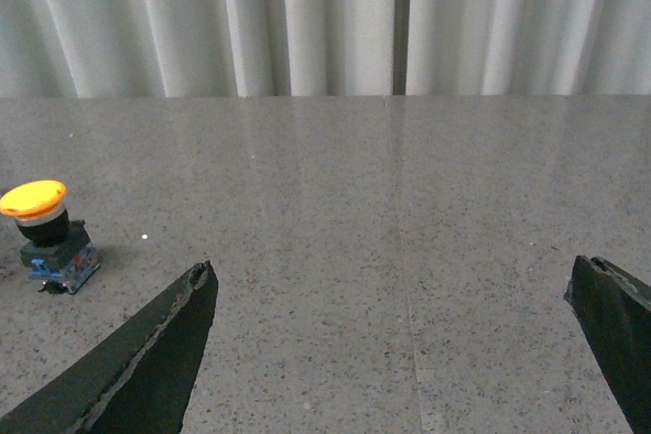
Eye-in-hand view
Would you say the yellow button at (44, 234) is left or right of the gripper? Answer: left
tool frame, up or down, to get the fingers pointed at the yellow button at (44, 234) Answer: down
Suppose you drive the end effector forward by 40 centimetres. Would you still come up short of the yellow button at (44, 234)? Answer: no
